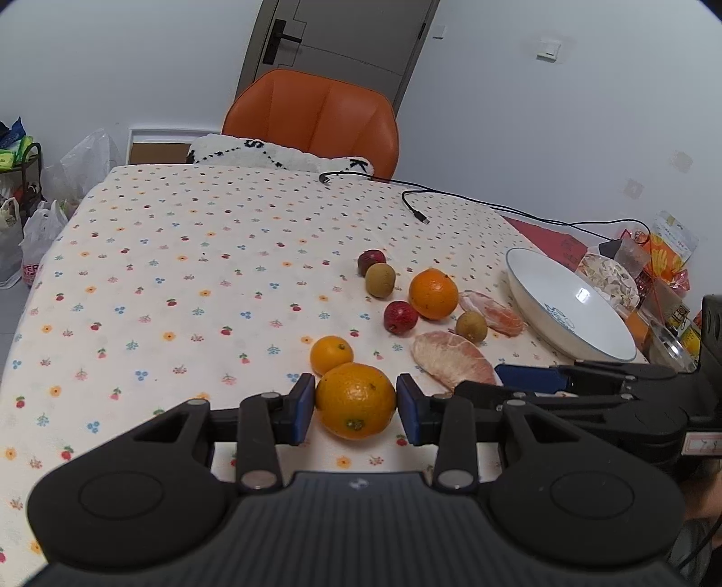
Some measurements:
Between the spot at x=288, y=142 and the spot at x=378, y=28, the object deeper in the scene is the spot at x=378, y=28.
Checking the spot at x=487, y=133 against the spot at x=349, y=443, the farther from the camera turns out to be the spot at x=487, y=133.
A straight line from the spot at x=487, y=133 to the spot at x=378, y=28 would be 84 cm long.
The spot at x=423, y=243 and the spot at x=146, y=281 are 31 cm apart.
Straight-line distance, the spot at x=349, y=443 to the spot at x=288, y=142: 88 cm.
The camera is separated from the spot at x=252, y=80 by 127 cm.
